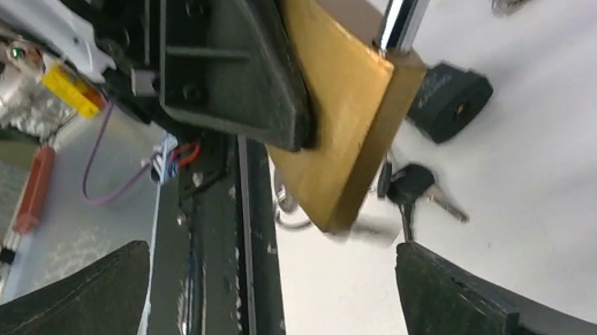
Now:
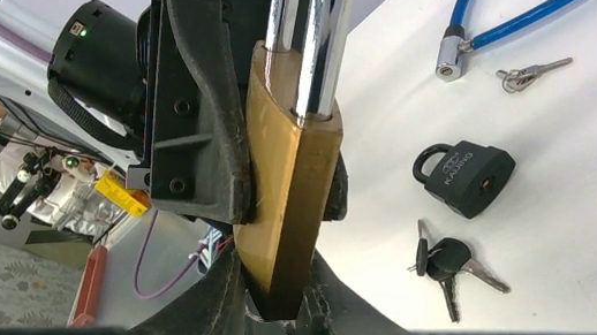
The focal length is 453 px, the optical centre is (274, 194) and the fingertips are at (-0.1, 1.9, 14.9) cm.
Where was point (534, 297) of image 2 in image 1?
[491, 228]
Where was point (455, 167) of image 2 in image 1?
[431, 89]
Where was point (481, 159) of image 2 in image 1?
[459, 83]
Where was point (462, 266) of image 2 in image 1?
[424, 192]
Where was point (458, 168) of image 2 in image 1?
[433, 91]
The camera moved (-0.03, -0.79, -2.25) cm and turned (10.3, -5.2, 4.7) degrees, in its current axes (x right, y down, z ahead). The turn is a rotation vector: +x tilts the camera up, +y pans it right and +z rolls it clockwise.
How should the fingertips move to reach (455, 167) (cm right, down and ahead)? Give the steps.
In image 1: (431, 89)
Lens distortion: small, but the shift is too small to rely on once the turn is undone
Depth ≈ 35.4 cm
Right of the camera = (x - centre x) * depth / focal length = (455 - 274) * 35.4 / 453 = 14.1 cm
Down from the camera = (y - centre y) * depth / focal length = (167 - 194) * 35.4 / 453 = -2.1 cm
Offset = (right, down, depth) - fingertips = (14.1, -2.1, 35.4) - (-0.1, 1.9, 14.9) = (14.2, -4.0, 20.5) cm
Is that point where the fingertips would close? no
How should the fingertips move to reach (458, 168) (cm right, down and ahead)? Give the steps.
In image 1: (433, 91)
Lens distortion: small
With the camera's turn undone = (433, 91) rotated by (-10.3, 5.2, -4.7) degrees = (470, 158)
Disparity in x = 470 - 458 = 12 px
Pixels from centre = 470 - 274 = 196 px
Depth = (focal length * move right - pixels from centre * move ahead) / disparity = (453 * (-0.03) - 196 * (-2.25)) / 12 = (-13.59 - (-441)) / 12 = 427.41 / 12 = 35.6 cm
Right of the camera = (x - centre x) * depth / focal length = (458 - 274) * 35.6 / 453 = 14.5 cm
Down from the camera = (y - centre y) * depth / focal length = (168 - 194) * 35.6 / 453 = -2.0 cm
Offset = (right, down, depth) - fingertips = (14.5, -2.0, 35.6) - (-0.1, 1.9, 14.9) = (14.6, -3.9, 20.7) cm
Is that point where the fingertips would close? no
